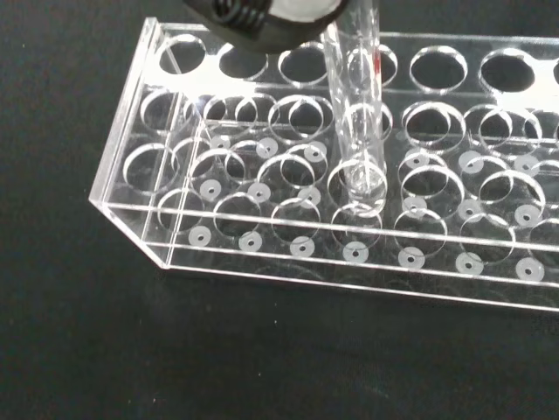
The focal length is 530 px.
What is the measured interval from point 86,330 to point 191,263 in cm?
5.4

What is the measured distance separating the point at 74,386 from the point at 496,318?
0.18 m

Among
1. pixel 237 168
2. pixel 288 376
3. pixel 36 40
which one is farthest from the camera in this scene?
pixel 36 40

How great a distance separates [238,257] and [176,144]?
58 mm

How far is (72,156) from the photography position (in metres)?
0.28

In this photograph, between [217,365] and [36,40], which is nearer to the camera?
[217,365]

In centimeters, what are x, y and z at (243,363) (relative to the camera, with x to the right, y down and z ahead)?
(-1.6, 6.4, 22.6)

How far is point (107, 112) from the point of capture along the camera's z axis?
28.9 centimetres

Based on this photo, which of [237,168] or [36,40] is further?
[36,40]

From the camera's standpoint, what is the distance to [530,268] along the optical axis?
8.89 inches

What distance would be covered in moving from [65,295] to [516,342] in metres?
0.20

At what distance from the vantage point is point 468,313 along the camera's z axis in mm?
224

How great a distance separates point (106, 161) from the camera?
0.611 ft

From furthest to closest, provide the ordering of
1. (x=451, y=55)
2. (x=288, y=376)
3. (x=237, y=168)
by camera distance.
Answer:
1. (x=237, y=168)
2. (x=288, y=376)
3. (x=451, y=55)

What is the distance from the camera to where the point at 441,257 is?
232mm

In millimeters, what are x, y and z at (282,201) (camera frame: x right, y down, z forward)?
(0, -4, 248)

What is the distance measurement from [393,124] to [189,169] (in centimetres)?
10.2

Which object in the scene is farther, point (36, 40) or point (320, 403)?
point (36, 40)

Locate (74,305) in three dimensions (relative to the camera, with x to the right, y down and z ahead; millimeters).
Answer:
(-94, 43, 245)

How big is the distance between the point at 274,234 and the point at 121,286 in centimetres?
7.4

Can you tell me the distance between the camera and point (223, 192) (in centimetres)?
25.3

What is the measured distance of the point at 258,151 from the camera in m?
0.26

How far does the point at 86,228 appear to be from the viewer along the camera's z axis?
0.26m
